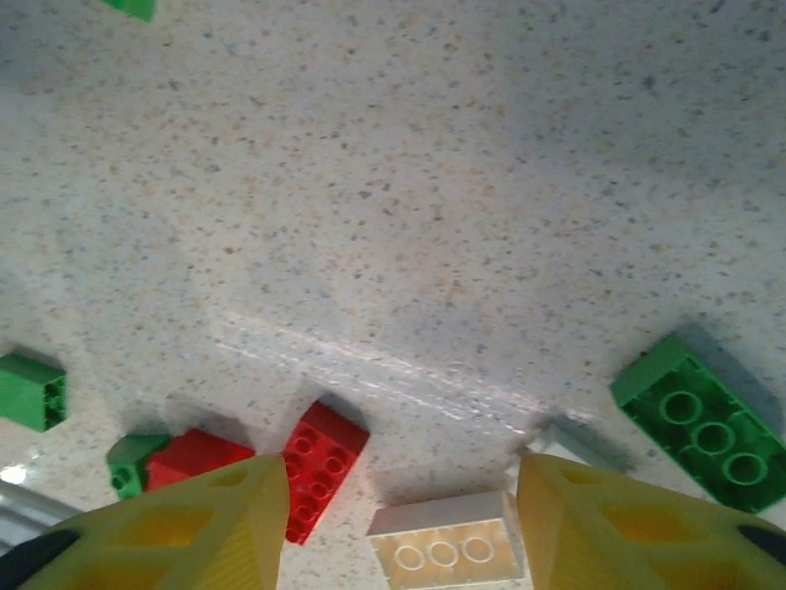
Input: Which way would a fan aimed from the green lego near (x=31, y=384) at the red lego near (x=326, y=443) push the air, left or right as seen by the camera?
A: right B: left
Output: A: right
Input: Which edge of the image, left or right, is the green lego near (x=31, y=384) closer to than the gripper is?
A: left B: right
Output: A: left
